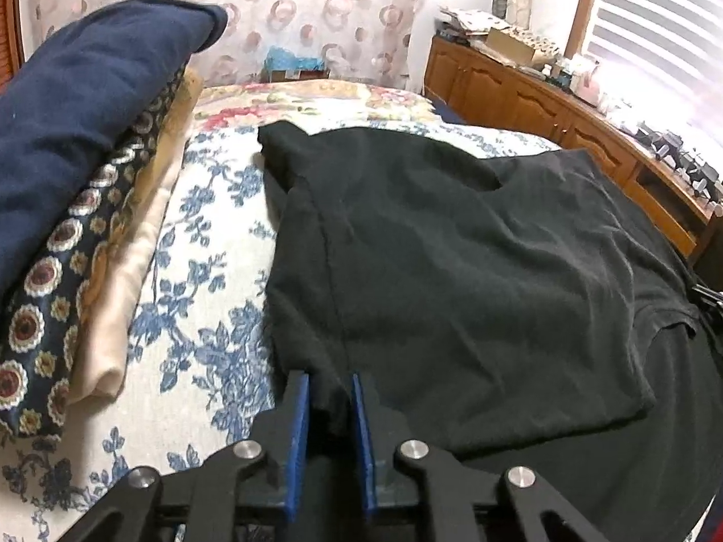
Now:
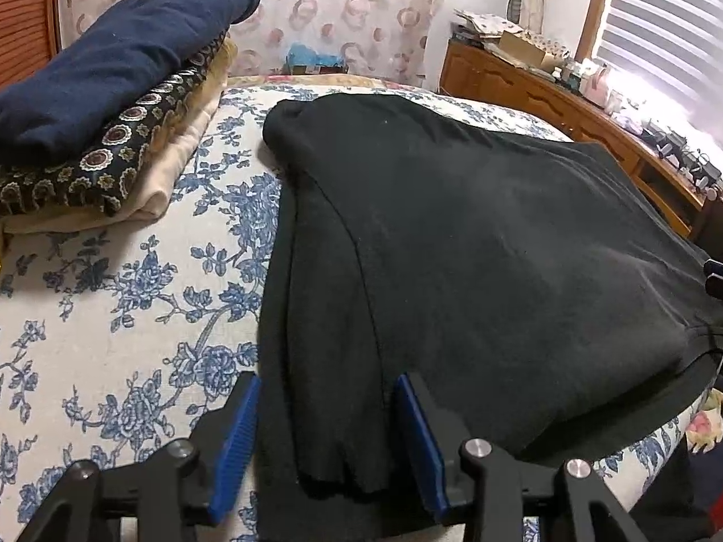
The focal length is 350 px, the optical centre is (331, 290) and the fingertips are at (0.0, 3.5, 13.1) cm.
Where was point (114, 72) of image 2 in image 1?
[3, 204]
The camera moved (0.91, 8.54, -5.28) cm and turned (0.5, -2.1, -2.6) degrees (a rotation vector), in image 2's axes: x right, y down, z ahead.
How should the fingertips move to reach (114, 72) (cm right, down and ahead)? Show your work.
Same point in image 1: (3, 204)
Lens distortion: too large to triangulate
Depth by eye ≈ 13.7 cm
Right of the camera ≈ -12.0 cm
Down from the camera ≈ -12.0 cm
Offset = (right, down, depth) - fingertips = (-12.0, -12.0, 13.7) - (0.0, 3.5, 13.1) = (-12.0, -15.5, 0.6) cm
Would the fingertips close on that exact spot? no
